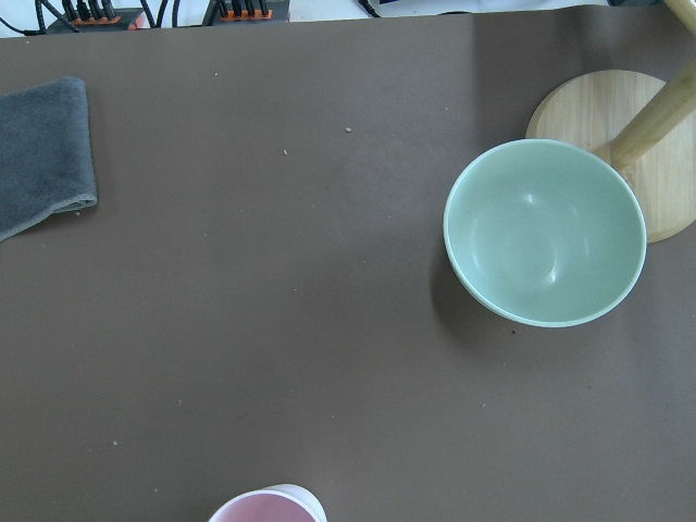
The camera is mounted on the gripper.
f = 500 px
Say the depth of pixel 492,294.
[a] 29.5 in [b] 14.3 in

b

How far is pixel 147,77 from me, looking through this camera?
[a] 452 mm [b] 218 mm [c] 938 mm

a

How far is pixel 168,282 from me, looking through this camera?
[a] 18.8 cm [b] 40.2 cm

b

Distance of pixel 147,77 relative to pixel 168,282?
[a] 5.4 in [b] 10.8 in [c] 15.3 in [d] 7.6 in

d

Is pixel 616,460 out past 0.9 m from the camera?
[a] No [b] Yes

a

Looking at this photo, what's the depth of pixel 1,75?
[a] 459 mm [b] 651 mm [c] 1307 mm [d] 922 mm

a

